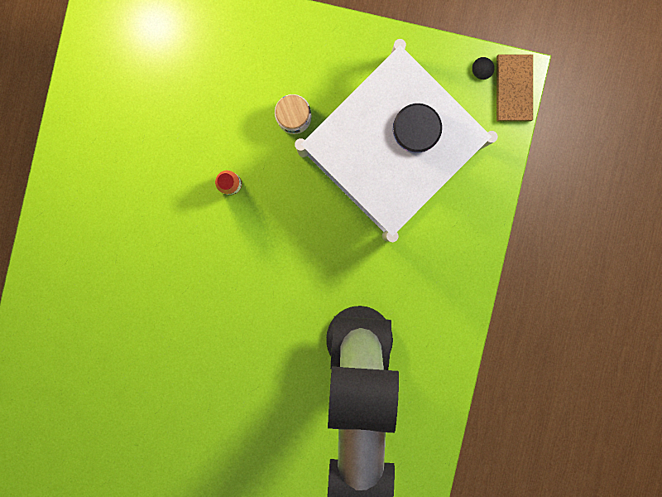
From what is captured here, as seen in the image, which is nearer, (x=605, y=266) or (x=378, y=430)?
(x=378, y=430)

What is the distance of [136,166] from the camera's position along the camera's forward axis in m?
2.78

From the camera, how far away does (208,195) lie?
2784mm

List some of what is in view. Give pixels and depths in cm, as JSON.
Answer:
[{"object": "jar", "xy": [293, 113], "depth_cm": 266.3}, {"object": "ball", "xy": [482, 68], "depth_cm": 273.9}]

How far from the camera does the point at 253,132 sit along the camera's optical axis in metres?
2.78

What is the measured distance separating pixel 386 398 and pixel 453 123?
57.4 centimetres

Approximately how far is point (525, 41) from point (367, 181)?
1131mm

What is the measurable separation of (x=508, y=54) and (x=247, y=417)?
2.801 feet

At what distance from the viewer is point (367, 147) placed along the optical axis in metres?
2.55

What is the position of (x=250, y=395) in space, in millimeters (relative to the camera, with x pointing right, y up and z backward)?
(-155, -282, -2789)

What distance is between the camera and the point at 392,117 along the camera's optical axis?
100.42 inches

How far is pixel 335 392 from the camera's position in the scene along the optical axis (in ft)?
7.28

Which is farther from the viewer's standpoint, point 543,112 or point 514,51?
point 543,112

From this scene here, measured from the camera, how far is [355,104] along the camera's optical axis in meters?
2.55

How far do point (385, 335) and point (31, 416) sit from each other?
717mm

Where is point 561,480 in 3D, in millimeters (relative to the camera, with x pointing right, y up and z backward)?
(563, -565, -3545)

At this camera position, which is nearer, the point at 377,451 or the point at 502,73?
the point at 377,451

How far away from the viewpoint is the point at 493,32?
11.591ft
